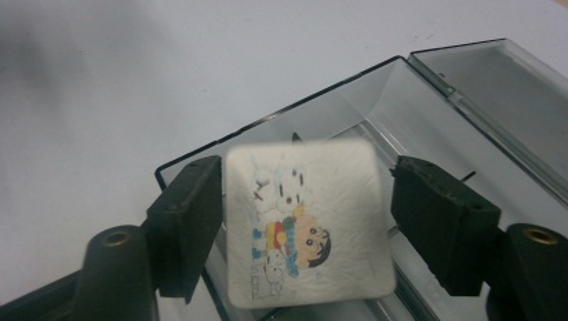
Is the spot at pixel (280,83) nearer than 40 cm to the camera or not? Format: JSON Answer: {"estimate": true}
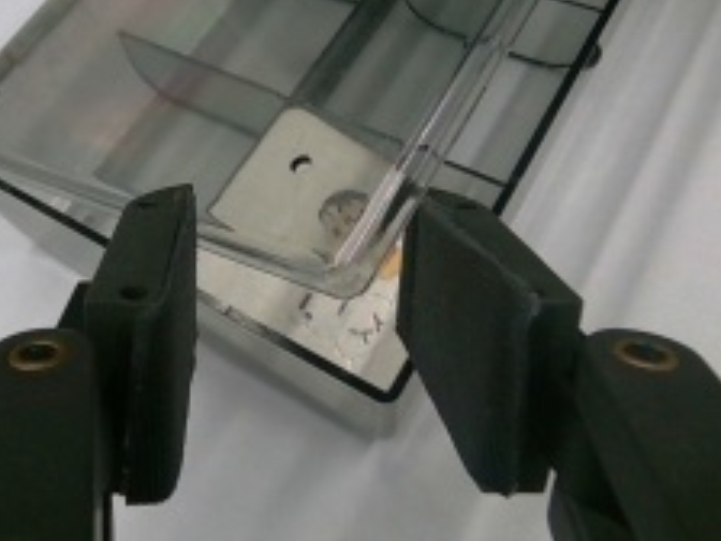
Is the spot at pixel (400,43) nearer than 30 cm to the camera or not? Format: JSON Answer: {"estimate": true}
